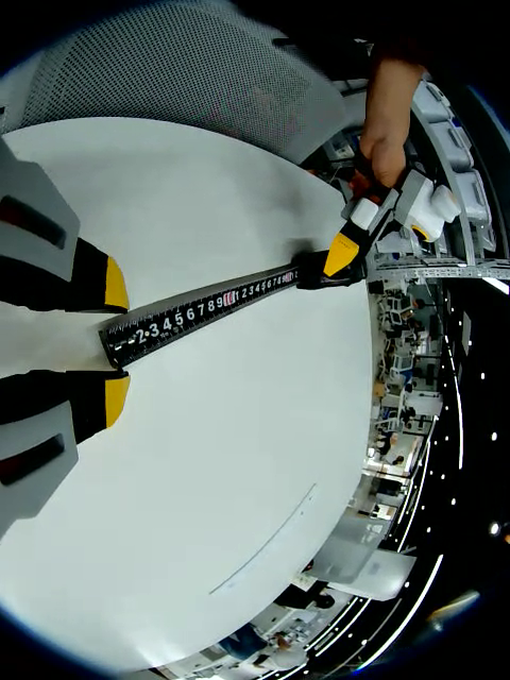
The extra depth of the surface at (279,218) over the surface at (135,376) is 0.111 m.
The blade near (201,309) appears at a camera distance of 0.159 m.
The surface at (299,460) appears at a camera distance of 0.307 m.
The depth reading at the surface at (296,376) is 0.282 m.
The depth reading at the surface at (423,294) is 3.955 m.
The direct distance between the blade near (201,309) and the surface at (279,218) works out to 0.183 m.
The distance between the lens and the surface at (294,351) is 0.276 m.
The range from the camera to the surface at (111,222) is 0.119 m.
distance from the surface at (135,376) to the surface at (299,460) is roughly 0.281 m
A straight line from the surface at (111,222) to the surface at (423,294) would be 6.000 m long.
